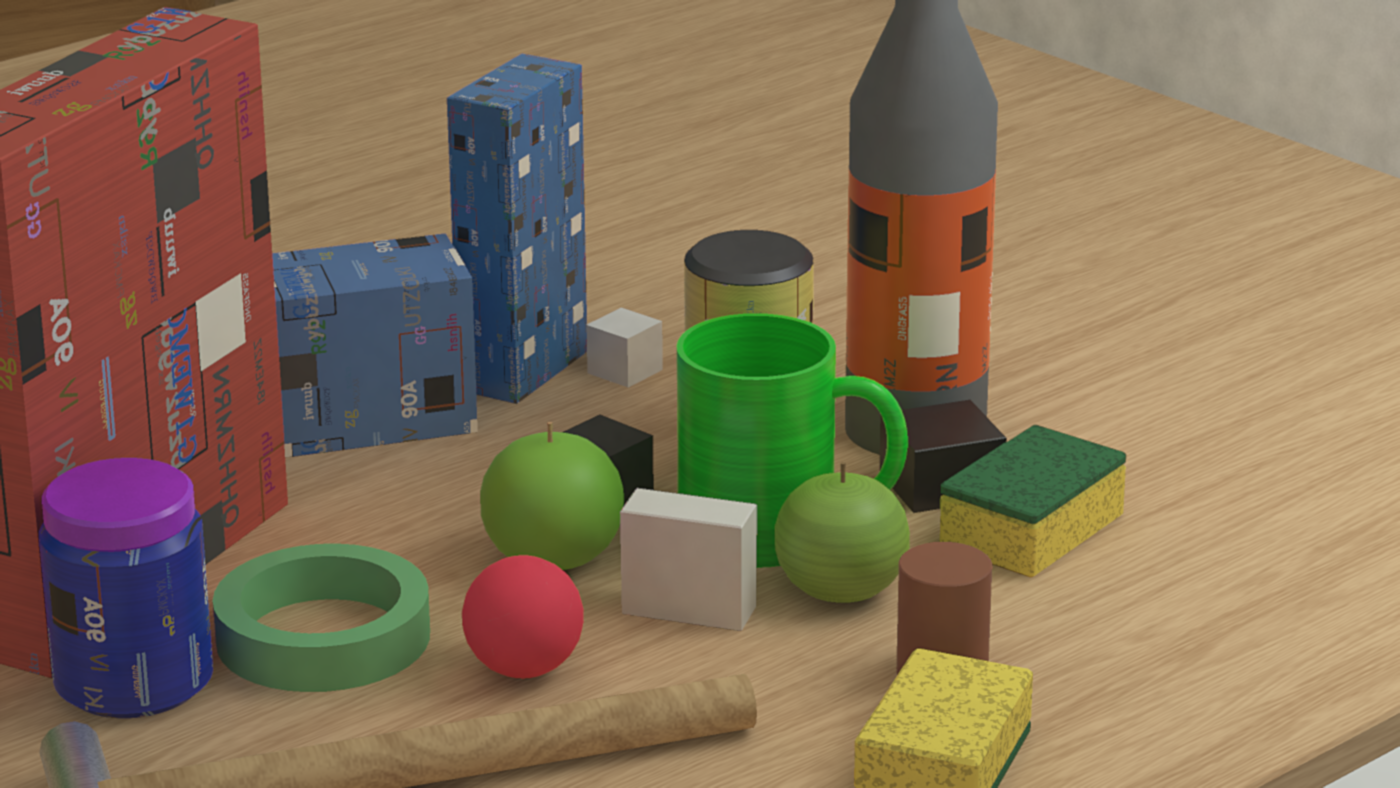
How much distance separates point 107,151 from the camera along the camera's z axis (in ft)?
5.120

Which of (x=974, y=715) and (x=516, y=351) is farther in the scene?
(x=516, y=351)

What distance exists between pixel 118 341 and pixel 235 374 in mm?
105

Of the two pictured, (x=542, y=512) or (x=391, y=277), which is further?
(x=391, y=277)

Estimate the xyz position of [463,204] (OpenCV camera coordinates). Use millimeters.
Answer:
(-126, -101, 1833)

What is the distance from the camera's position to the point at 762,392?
1.658 m

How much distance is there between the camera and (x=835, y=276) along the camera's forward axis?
2025 mm

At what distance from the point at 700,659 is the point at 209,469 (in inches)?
10.50

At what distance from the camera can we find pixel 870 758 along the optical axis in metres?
1.490

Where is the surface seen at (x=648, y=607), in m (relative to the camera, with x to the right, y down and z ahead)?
(-0.025, 0.103, 1.650)

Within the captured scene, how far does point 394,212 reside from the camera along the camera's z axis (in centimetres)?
211.7

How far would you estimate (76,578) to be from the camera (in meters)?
1.536

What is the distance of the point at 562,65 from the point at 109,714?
47.5 cm

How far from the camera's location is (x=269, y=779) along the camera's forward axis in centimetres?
148.4

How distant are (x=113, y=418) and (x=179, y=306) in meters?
0.067

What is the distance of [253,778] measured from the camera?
1.483 metres

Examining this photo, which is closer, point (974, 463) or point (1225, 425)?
point (974, 463)

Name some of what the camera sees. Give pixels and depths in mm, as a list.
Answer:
- block (624, 347): 1879 mm
- ball (522, 616): 1568 mm
